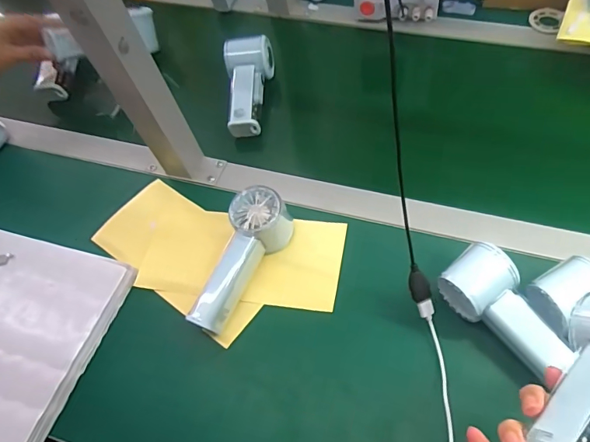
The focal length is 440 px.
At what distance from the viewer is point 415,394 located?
1.255 feet

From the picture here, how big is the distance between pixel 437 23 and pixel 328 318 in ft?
1.620

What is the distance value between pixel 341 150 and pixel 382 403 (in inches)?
27.52

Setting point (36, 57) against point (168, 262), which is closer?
point (168, 262)

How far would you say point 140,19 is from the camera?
0.678 meters

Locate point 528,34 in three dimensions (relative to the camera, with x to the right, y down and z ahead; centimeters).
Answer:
(35.4, -28.2, 62.5)

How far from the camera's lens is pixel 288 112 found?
3.136 ft

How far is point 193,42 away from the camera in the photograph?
87.9 cm

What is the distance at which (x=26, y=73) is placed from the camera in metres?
0.676

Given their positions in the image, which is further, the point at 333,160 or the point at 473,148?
the point at 333,160

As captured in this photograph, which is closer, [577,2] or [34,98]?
[577,2]

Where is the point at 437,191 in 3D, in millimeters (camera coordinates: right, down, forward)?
(318, -65, 939)

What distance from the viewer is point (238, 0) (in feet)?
2.515

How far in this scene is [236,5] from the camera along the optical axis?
0.766 meters

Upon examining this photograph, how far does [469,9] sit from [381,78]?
0.196m

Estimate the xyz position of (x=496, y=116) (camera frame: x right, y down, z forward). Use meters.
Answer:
(0.407, -0.210, 0.840)

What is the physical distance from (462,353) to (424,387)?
51 millimetres

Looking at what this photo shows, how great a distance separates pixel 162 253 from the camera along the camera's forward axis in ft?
1.713

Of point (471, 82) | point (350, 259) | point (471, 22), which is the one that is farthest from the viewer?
point (471, 82)

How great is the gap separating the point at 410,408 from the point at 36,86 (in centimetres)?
68.5

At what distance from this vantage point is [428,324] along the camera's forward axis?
40.4cm

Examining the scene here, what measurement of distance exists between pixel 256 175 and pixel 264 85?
0.136m

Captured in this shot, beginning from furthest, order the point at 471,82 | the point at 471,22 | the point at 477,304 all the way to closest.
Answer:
the point at 471,82
the point at 471,22
the point at 477,304
